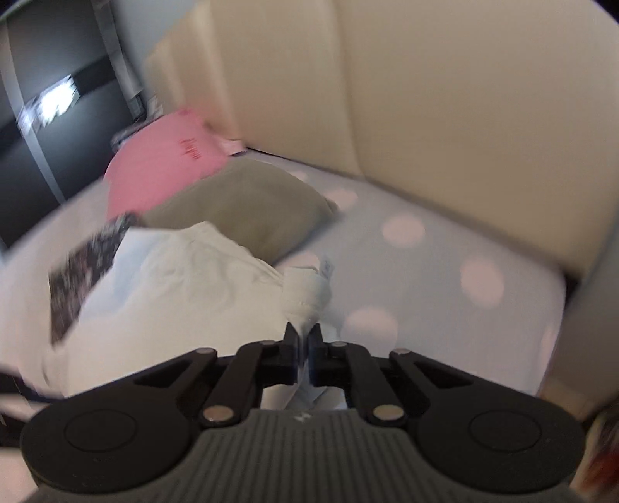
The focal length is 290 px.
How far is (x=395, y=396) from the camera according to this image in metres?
0.063

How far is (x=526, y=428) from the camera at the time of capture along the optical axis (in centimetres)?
4.2

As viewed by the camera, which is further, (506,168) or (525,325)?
(506,168)

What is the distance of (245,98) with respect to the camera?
608 mm

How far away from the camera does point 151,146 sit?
702 millimetres

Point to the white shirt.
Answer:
(310, 298)

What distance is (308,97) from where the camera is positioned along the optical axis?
1.613 ft

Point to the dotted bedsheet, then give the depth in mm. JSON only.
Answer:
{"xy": [445, 263], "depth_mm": 317}

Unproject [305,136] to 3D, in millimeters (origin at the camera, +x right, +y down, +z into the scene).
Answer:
(0, -265, 576)

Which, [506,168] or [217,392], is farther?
[506,168]

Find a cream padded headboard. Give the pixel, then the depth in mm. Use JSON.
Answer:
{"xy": [445, 97], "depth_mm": 308}

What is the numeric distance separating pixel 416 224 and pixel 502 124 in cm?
18.5

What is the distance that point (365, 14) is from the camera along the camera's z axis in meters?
0.283

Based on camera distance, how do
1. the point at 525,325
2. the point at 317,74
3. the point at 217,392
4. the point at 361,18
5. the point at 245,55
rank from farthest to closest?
the point at 245,55 → the point at 317,74 → the point at 361,18 → the point at 525,325 → the point at 217,392

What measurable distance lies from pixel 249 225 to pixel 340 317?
199 mm

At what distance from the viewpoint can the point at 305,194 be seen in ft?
1.471

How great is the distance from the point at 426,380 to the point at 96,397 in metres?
0.085

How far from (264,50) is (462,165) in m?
0.430

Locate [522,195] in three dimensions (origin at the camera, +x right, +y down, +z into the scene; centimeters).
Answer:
(29.3, -9.0, 30.7)

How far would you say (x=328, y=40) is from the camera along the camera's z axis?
1.203 ft
